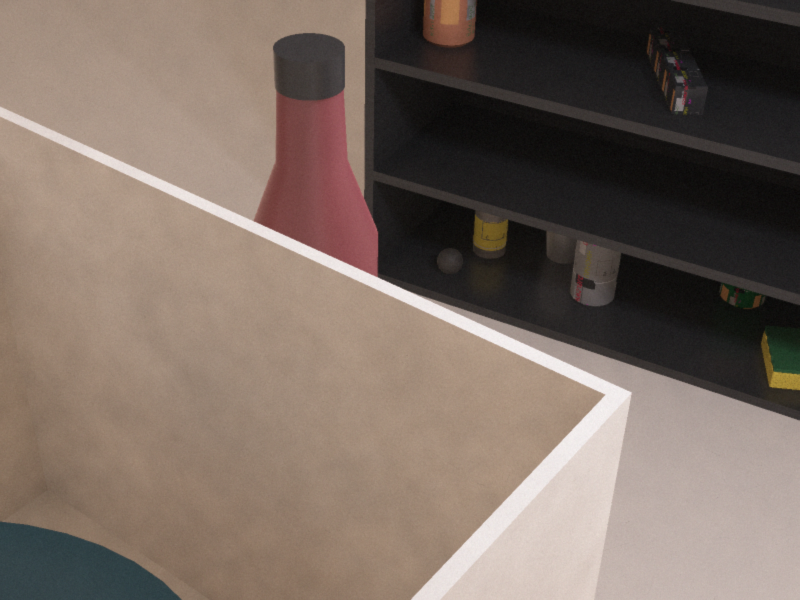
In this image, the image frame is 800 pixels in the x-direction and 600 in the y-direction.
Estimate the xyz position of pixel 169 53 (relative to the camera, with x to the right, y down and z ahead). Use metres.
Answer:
(-0.489, -0.523, 2.478)

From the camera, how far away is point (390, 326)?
1.214 feet

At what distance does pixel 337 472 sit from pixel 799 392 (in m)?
1.300

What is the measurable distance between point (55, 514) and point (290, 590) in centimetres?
15.5

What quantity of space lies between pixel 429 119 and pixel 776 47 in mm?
526

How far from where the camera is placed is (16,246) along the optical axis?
0.494m

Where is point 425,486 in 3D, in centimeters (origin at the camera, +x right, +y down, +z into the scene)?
(0.9, 6.3, 39.8)

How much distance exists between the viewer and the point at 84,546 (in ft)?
1.494

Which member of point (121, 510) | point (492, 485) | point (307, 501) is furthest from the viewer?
point (121, 510)

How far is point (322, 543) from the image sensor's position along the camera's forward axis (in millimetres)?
455

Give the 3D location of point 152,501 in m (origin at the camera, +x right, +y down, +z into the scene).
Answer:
(-0.112, 0.091, 0.527)

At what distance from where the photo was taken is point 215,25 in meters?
2.604

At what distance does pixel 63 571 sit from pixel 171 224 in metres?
0.142

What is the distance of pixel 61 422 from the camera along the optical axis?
1.793 feet

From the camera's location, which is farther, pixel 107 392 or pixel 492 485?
pixel 107 392

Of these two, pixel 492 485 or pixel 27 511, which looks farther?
pixel 27 511

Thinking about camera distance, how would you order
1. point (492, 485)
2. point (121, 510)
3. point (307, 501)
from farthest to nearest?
point (121, 510)
point (307, 501)
point (492, 485)

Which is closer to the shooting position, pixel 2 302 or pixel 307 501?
pixel 307 501

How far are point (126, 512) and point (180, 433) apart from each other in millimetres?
88

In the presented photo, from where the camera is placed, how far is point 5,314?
52.5 cm

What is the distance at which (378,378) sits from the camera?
0.386 metres

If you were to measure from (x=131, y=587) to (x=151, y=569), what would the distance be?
0.370 ft

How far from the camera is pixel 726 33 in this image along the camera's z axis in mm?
1619
